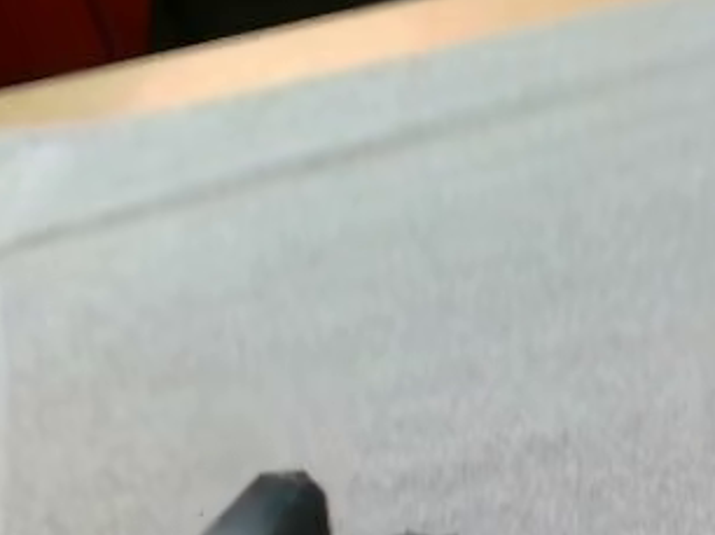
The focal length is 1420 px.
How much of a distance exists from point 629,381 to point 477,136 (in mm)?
115

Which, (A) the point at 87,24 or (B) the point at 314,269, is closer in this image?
(B) the point at 314,269

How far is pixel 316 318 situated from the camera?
1.371 ft

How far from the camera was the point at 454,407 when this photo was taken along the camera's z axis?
0.383 metres

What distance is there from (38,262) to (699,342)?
0.209 metres

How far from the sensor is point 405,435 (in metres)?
0.381

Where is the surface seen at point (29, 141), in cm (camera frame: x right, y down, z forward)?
(-11.0, -4.3, 50.1)

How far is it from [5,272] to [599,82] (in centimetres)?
19.6

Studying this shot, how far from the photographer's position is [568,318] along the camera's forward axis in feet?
1.296

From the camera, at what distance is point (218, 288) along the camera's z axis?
0.436 meters

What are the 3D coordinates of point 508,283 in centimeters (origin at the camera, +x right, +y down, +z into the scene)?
(4.3, 0.5, 41.0)

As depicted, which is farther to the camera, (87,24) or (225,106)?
(87,24)

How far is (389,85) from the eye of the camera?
18.91 inches

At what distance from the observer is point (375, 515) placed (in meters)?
0.365

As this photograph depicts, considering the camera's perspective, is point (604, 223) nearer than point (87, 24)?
Yes

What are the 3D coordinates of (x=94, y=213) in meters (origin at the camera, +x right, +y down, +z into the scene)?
(-0.083, -0.017, 0.470)

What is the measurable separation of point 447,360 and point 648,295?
59 millimetres

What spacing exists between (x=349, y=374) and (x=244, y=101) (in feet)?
0.427

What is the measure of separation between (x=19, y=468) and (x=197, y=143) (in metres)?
0.128

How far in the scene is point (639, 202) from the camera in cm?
42.0

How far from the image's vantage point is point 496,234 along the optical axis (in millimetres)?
425
